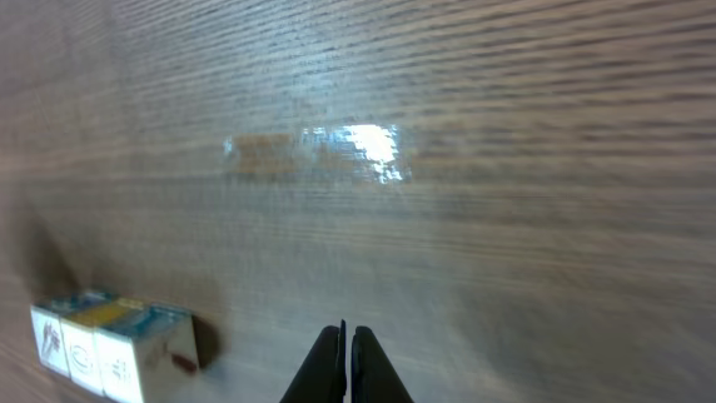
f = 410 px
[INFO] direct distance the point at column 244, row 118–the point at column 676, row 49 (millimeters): 123
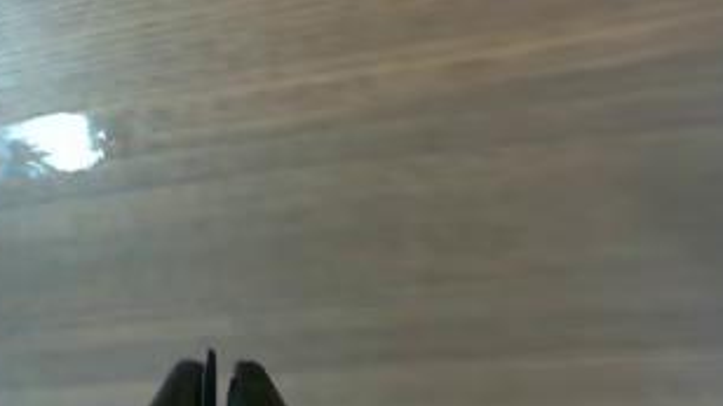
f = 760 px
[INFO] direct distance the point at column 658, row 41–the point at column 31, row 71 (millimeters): 188
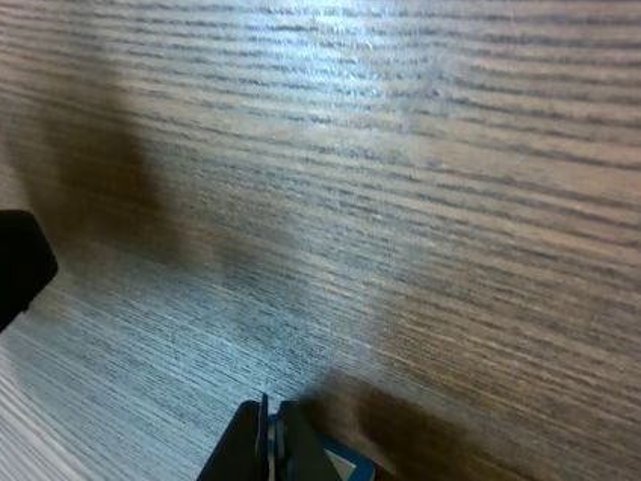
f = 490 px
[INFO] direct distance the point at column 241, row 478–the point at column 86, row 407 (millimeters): 133
